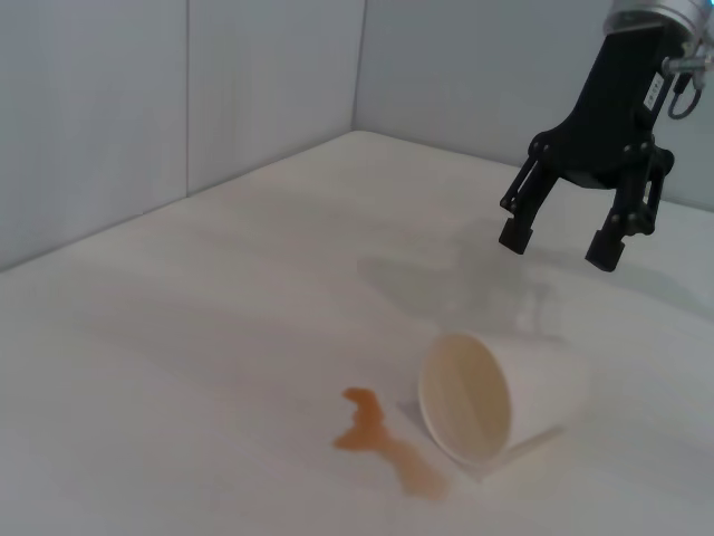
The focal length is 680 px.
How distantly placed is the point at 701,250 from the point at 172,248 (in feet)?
1.75

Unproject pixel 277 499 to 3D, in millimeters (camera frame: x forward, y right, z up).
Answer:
(343, -36, -115)

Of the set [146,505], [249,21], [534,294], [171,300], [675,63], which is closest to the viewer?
[146,505]

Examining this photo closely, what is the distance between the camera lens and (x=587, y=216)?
767mm

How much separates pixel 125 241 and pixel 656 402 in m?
0.42

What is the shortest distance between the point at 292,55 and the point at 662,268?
0.45 metres

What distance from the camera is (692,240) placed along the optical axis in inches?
29.06

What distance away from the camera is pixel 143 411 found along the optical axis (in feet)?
1.28

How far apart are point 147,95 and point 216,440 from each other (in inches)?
12.94

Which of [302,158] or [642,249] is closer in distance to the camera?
[642,249]

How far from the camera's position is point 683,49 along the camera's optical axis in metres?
0.42

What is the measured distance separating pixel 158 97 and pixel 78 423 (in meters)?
0.32

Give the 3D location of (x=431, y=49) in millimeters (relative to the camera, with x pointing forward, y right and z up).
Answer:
(884, 105, 287)

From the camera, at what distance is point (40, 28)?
46.5 cm

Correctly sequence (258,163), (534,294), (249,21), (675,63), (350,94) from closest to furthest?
(675,63), (534,294), (249,21), (258,163), (350,94)

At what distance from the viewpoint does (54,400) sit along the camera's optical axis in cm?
38.9

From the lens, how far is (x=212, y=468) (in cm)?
35.6

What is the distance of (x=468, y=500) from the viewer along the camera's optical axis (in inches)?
14.07

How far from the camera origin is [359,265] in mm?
589

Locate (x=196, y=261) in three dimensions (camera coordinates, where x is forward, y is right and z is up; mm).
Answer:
(559, -125, 8)

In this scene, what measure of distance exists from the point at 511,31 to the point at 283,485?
67.2 cm

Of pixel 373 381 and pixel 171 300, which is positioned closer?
pixel 373 381

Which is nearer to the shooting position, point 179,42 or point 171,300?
point 171,300
